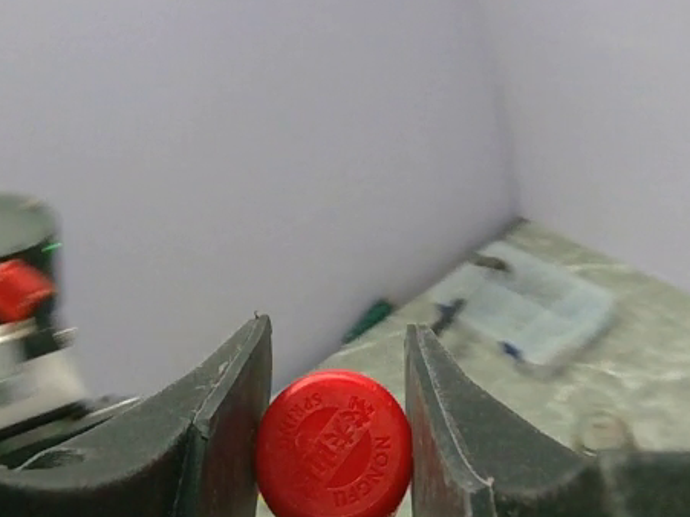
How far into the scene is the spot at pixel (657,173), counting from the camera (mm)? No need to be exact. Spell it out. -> seven hundred fifty-four millimetres
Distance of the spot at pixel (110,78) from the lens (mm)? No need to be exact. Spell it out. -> six hundred seventy-eight millimetres
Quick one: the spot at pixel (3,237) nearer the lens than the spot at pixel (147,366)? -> yes
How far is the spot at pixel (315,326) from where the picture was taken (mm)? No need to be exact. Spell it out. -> nine hundred twenty-seven millimetres
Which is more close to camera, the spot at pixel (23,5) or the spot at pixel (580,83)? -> the spot at pixel (23,5)
